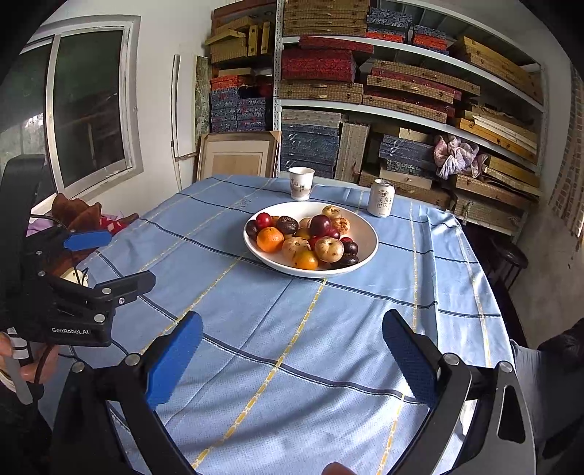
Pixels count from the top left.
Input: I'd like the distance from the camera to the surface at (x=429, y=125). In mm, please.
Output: 1011 mm
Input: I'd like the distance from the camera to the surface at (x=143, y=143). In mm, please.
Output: 1112 mm
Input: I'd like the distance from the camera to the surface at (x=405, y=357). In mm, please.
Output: 82 mm
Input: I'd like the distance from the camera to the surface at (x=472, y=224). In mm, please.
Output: 1134 mm
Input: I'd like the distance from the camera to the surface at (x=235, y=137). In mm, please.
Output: 1434 mm
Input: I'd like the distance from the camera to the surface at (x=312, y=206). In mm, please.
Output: 527 mm
